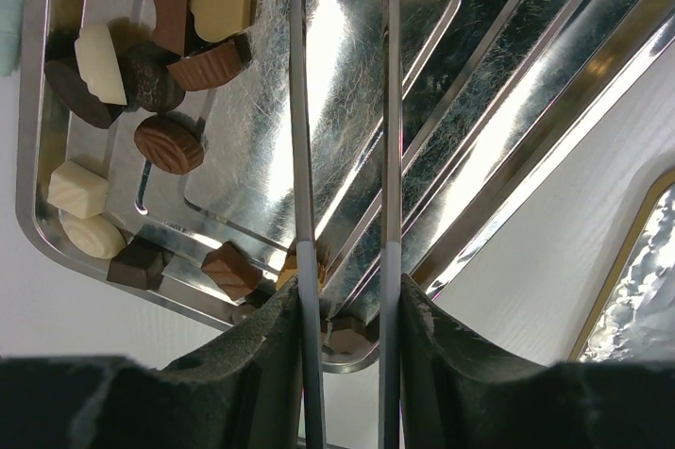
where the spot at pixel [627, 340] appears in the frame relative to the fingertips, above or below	below
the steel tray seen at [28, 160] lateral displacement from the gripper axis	left by 18.6cm
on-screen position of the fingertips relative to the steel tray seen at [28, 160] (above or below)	below
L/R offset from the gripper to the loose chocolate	left by 9.5cm
